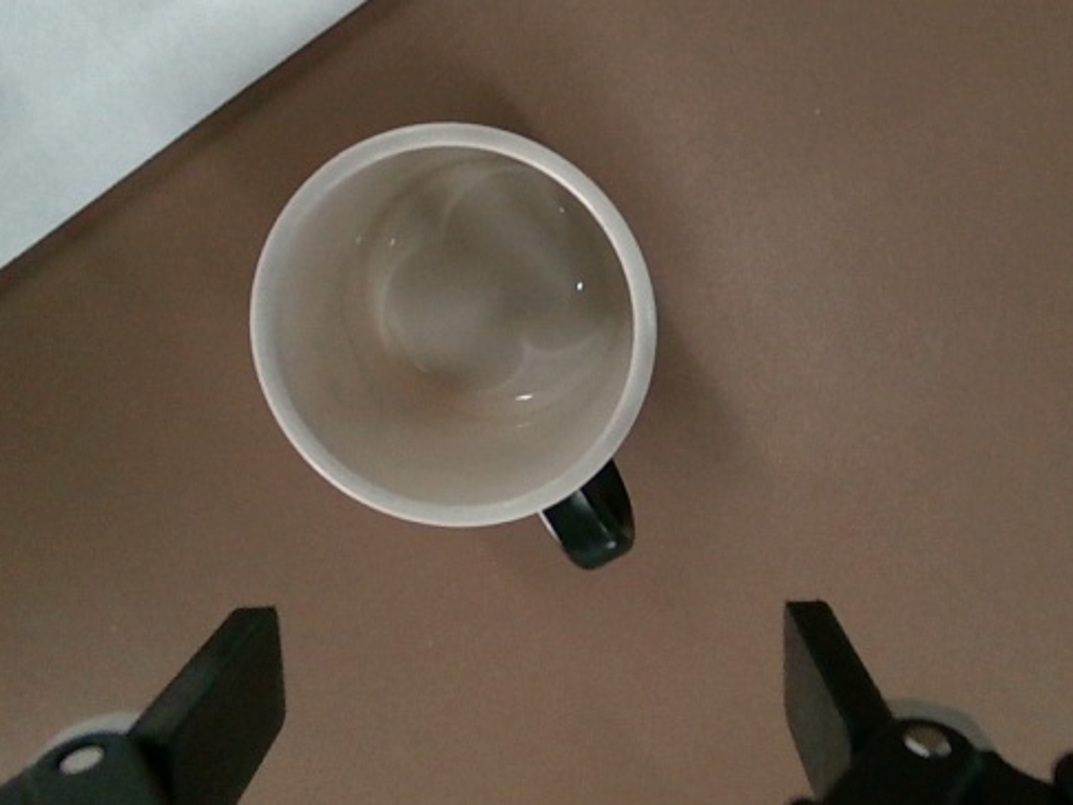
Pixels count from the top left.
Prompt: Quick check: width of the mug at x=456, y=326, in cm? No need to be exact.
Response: 10 cm

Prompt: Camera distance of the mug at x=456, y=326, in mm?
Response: 284 mm

